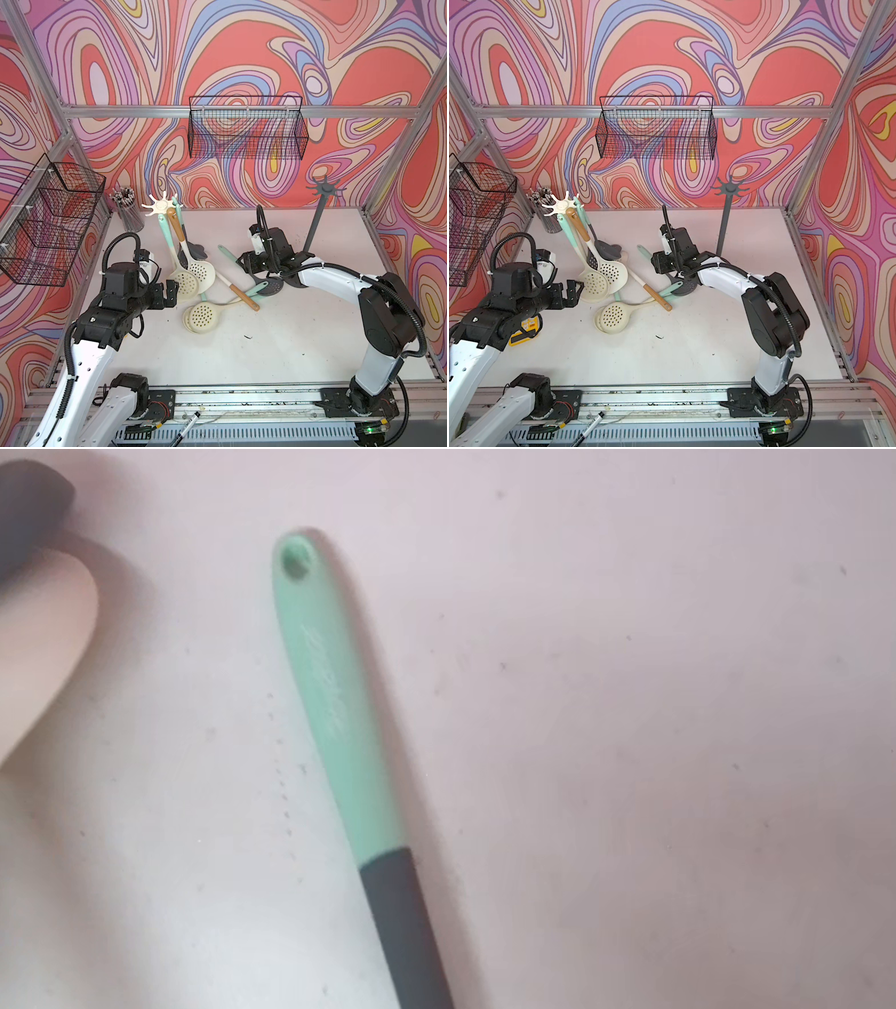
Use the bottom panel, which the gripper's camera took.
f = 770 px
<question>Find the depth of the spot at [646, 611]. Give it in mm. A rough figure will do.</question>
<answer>243 mm</answer>
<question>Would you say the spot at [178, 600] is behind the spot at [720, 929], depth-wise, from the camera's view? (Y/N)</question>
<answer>Y</answer>
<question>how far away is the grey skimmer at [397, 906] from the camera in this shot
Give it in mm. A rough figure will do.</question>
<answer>205 mm</answer>
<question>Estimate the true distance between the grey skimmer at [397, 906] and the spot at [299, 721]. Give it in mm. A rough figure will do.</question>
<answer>65 mm</answer>
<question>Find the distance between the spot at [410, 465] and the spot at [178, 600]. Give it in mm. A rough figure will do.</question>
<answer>90 mm</answer>
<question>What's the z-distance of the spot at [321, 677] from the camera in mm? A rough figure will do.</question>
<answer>230 mm</answer>
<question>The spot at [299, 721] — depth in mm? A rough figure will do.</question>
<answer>236 mm</answer>
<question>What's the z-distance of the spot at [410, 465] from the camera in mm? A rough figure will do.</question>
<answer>268 mm</answer>
